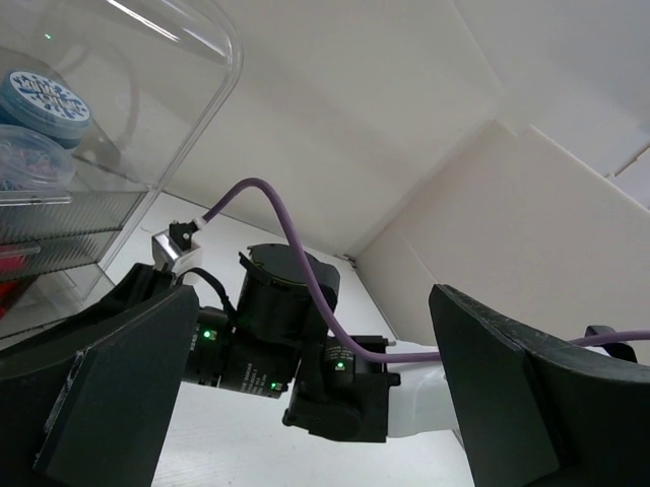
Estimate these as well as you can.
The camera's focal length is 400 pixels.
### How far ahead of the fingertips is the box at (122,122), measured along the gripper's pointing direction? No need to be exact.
Around 0.31 m

